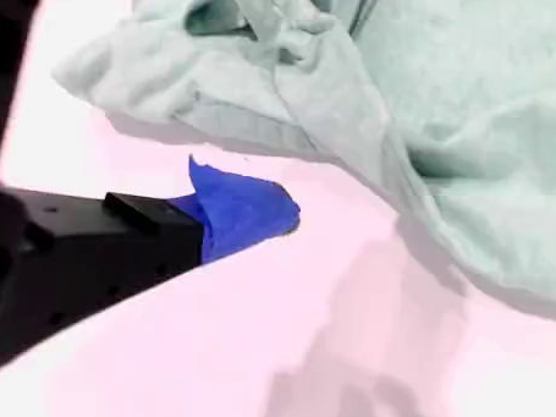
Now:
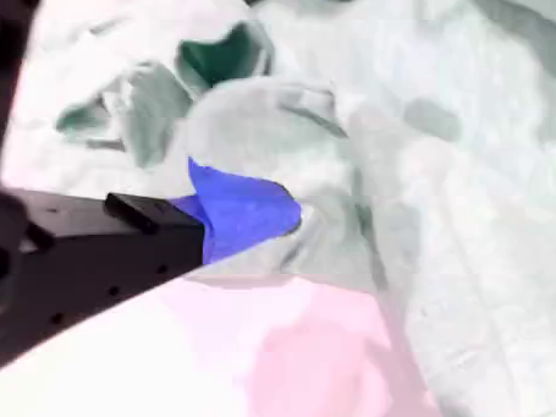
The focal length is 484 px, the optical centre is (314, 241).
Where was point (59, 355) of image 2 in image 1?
[138, 318]
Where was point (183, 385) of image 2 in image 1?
[308, 316]
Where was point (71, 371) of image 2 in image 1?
[153, 331]
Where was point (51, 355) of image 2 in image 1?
[128, 320]
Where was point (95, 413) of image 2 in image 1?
[185, 372]
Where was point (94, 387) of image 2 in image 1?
[184, 342]
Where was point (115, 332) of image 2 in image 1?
[214, 276]
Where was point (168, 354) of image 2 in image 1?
[285, 285]
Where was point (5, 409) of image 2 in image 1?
[64, 391]
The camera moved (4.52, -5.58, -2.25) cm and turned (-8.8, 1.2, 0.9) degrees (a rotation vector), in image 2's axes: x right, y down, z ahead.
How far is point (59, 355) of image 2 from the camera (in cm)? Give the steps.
In image 1: (138, 318)
Lens distortion: small
Without the rotation = (138, 318) rotated by (8.8, -1.2, -0.9) degrees = (129, 246)
Shift in y = 246 - 355 = -109 px
Pixels from centre = 246 - 241 = 5 px
Depth = (focal length × move down - pixels from centre × move ahead) / shift = (484 × (-5.58) - 5 × (-2.25)) / (-109) = (-2700.72 - (-11.25)) / (-109) = -2689.47 / (-109) = 24.7 cm
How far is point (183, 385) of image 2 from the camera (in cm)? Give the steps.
In image 1: (308, 316)
Lens distortion: small
Without the rotation = (308, 316) rotated by (8.8, -1.2, -0.9) degrees = (299, 241)
Shift in y = 241 - 385 = -144 px
Pixels from centre = 241 - 241 = 0 px
Depth = (focal length × move down - pixels from centre × move ahead) / shift = (484 × (-5.58) - 0 × (-2.25)) / (-144) = (-2700.72 - 0) / (-144) = -2700.72 / (-144) = 18.8 cm
